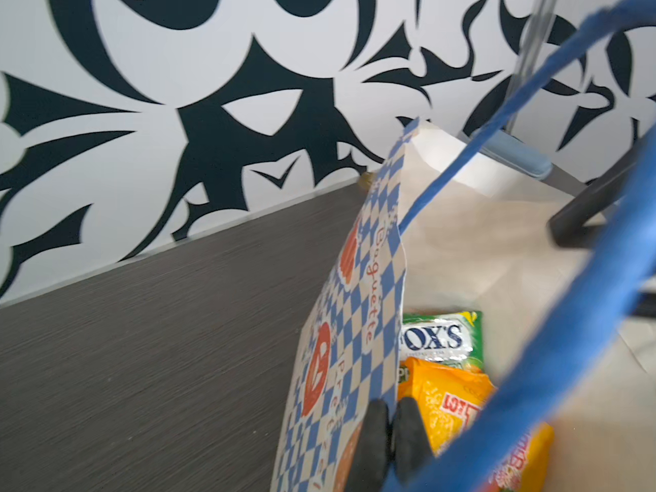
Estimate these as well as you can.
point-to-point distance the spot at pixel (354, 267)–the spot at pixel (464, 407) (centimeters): 15.3
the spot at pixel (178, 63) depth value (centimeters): 44.8
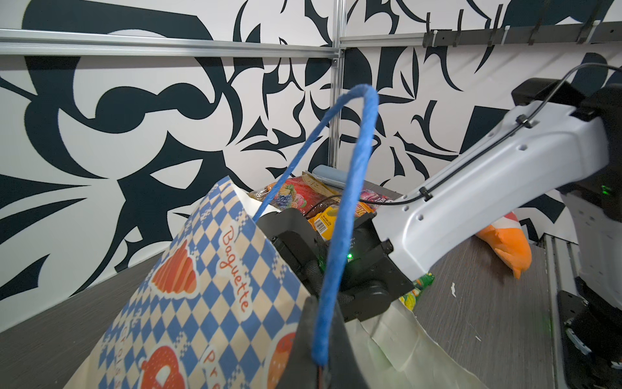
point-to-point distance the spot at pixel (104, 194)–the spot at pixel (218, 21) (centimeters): 42.8
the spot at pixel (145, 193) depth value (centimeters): 49.4
